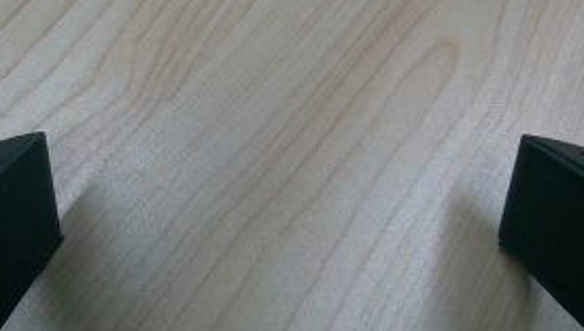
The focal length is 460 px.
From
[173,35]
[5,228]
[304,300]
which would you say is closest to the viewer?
[5,228]

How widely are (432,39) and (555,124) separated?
0.035m

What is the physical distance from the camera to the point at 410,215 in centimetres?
10.4

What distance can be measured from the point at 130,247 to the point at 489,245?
7.6 centimetres

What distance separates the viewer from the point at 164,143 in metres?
0.104

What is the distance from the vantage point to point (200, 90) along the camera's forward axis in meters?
0.110

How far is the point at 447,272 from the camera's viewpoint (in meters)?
0.100

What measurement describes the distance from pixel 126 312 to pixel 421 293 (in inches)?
2.35

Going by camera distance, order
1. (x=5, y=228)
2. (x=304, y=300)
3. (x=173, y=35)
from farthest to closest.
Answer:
(x=173, y=35) → (x=304, y=300) → (x=5, y=228)

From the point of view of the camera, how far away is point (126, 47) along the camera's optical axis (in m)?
0.112

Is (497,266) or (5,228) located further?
(497,266)

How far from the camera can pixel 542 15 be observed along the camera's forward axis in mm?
129

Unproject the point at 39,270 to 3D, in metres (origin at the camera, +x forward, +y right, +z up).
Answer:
(0.074, -0.042, -0.018)

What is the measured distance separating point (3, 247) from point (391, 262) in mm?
73

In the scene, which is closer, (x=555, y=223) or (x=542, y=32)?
(x=555, y=223)

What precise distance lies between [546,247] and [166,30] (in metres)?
0.095

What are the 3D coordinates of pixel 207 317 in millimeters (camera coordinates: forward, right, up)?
(91, -17, -30)

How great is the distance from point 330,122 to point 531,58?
0.185 ft

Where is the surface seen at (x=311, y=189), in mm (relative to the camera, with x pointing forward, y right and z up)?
(103, 4, -5)

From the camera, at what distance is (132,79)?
0.357 feet

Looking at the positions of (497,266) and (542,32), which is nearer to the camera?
(497,266)

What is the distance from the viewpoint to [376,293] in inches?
3.81

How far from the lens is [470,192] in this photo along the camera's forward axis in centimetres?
10.7
